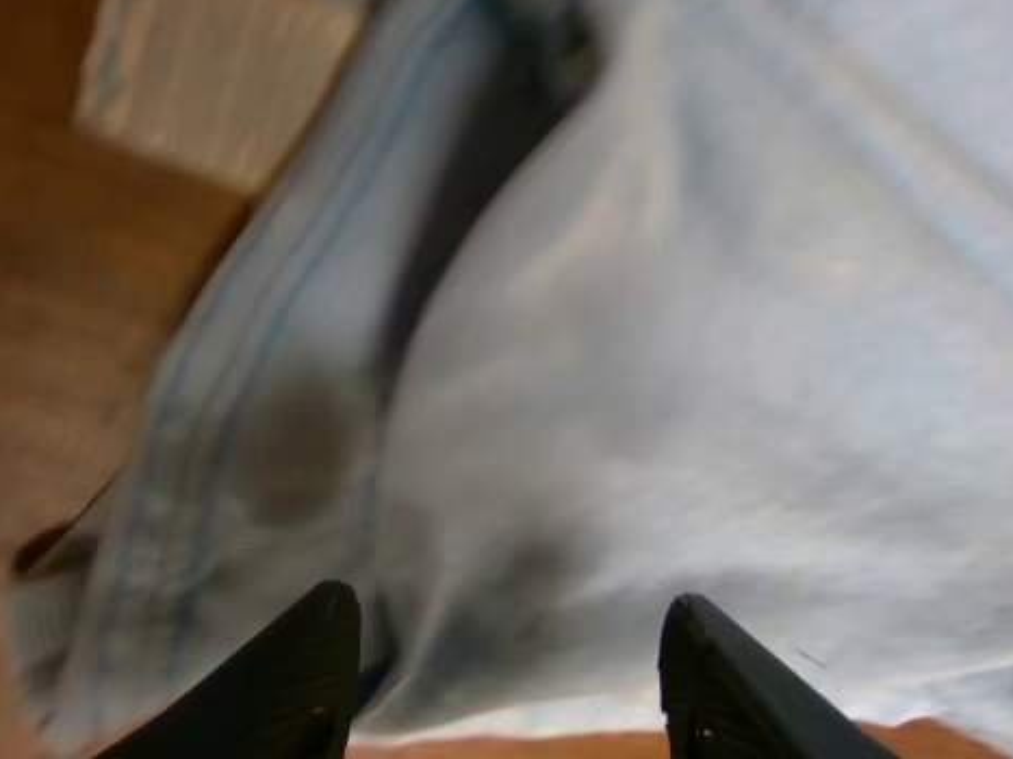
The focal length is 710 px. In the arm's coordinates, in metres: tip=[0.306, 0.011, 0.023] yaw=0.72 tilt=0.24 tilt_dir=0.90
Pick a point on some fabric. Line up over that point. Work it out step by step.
Fabric: pixel (680, 339)
Spot straight below the gripper: (468, 484)
Offset right in the image ≈ 0.038 m
Offset up in the image ≈ 0.025 m
Image right, in the arm's axes = (cos(yaw), sin(yaw)) = (cos(0.72), sin(0.72)) = (0.752, 0.659)
Image up, in the arm's axes = (-sin(yaw), cos(yaw)) = (-0.659, 0.752)
Move = offset right * image right + offset up * image up = 0.038 * (0.752, 0.659) + 0.025 * (-0.659, 0.752) = (0.012, 0.044) m
Goal = tip + move = (0.306, 0.011) + (0.012, 0.044) = (0.318, 0.055) m
Length of the move = sqrt(0.012^2 + 0.044^2) = 0.046 m
Lined up before the move (within 0.02 m)? 0.046 >= 0.02, so no
